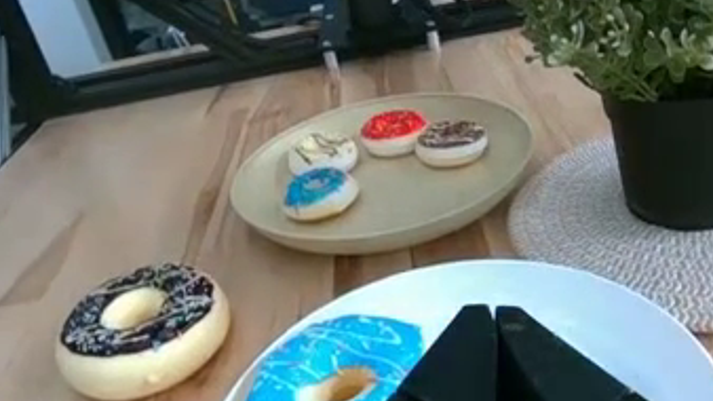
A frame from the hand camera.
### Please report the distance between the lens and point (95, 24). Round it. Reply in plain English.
Relative to the camera, point (95, 24) sits at a depth of 360cm.

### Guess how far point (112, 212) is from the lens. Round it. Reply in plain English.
From the lens, point (112, 212) is about 53cm away.

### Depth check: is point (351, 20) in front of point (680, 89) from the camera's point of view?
no

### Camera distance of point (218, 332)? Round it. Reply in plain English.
The depth of point (218, 332) is 34cm.

